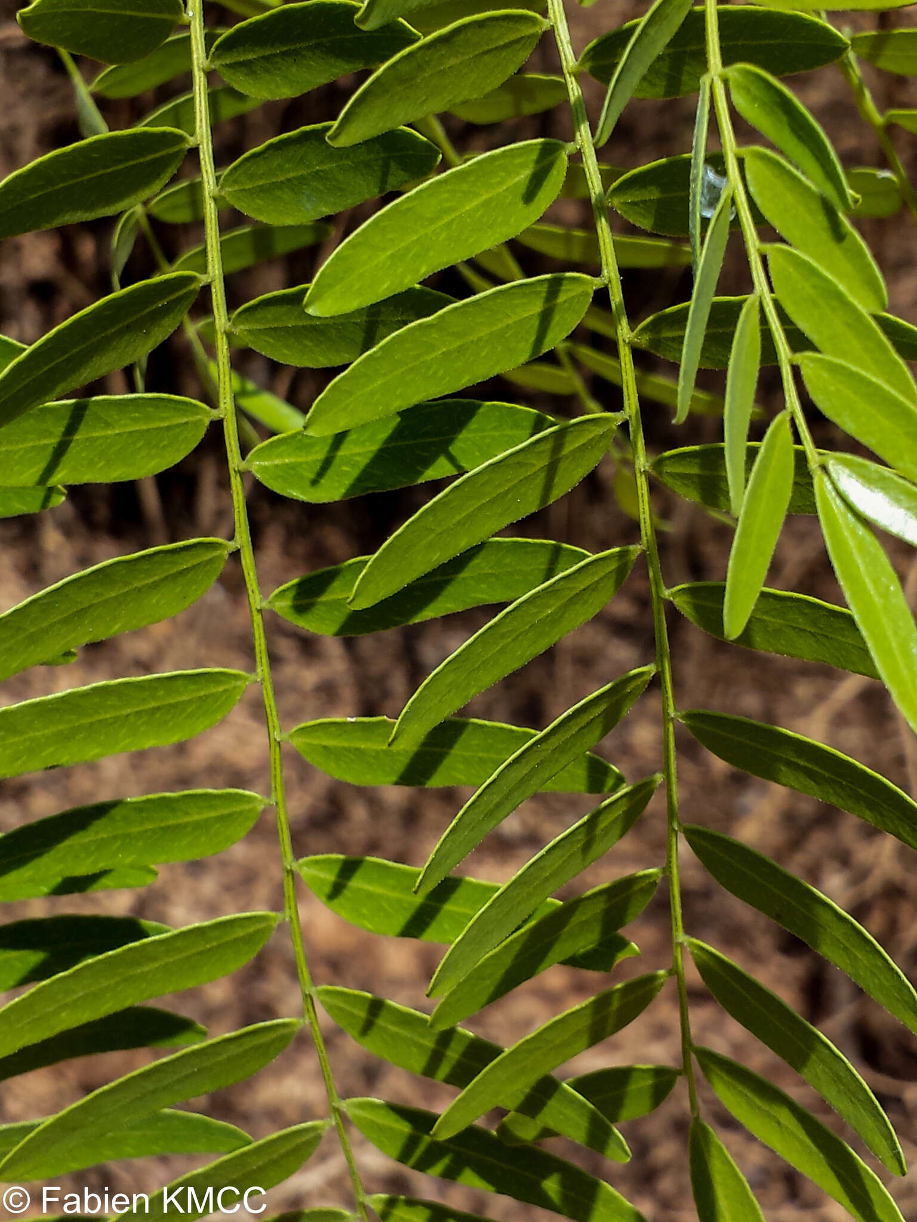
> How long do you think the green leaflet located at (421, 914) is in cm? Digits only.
3.6
